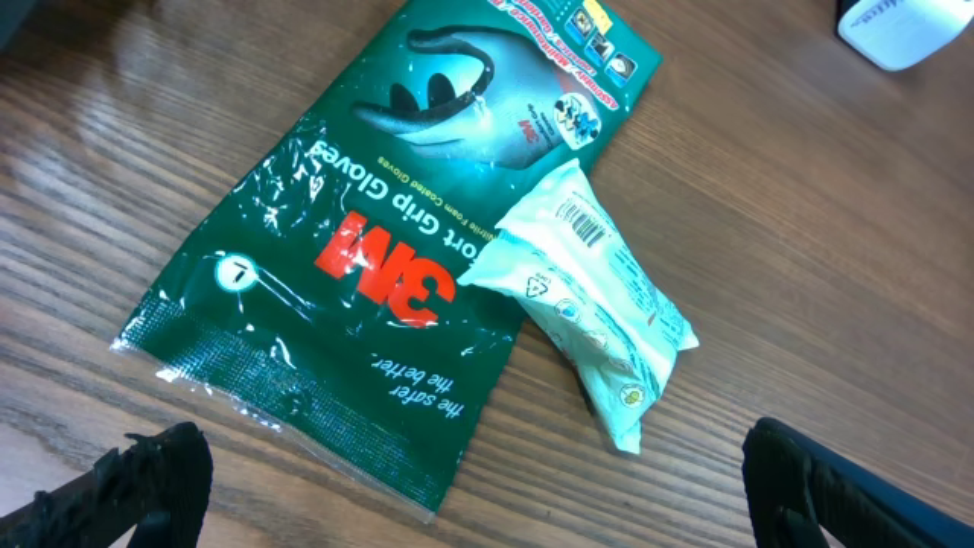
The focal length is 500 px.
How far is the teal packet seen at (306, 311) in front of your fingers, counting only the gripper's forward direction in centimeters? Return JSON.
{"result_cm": 10.4}

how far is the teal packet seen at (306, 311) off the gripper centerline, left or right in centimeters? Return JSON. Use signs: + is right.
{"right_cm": -7.3}

